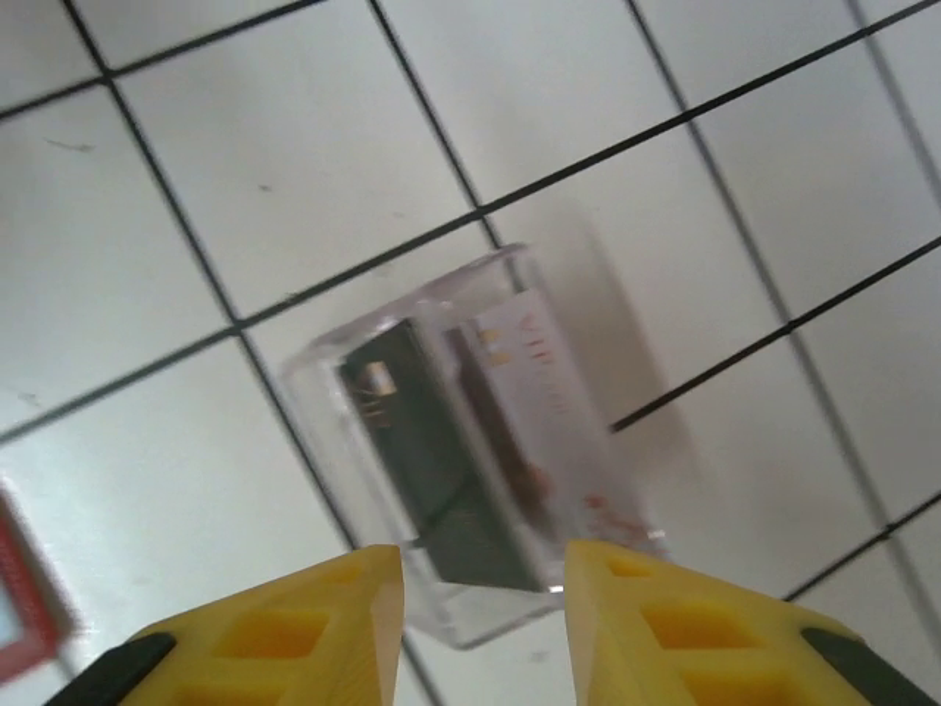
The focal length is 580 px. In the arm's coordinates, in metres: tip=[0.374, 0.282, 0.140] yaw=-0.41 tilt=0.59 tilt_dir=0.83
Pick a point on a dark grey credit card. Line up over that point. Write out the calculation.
Dark grey credit card: pixel (428, 458)
Going straight down, the gripper lands at: (414, 491)
Offset right in the picture: about 0.002 m
Offset up in the picture: about 0.012 m
Picture right, in the arm's axes = (cos(yaw), sin(yaw)) = (cos(-0.41), sin(-0.41)) = (0.917, -0.399)
Picture up, in the arm's axes = (-sin(yaw), cos(yaw)) = (0.399, 0.917)
Move = offset right * picture right + offset up * picture up = 0.002 * (0.917, -0.399) + 0.012 * (0.399, 0.917) = (0.007, 0.010) m
Goal = tip + move = (0.374, 0.282) + (0.007, 0.010) = (0.381, 0.292) m
Length of the move = sqrt(0.007^2 + 0.010^2) = 0.012 m
Already lined up (within 0.02 m)? 0.012 < 0.02, so yes
